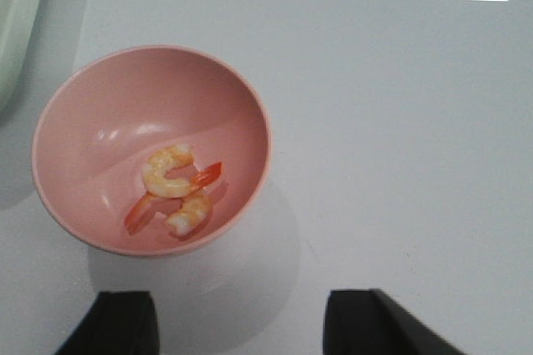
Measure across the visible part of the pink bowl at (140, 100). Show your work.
Actual span ~ 13.2 cm
Opposite edges: (32, 150), (269, 150)
Span in the image = 269 - 32 = 237 px
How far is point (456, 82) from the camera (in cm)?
35.8
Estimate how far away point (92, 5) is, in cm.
38.7
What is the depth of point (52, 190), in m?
0.263
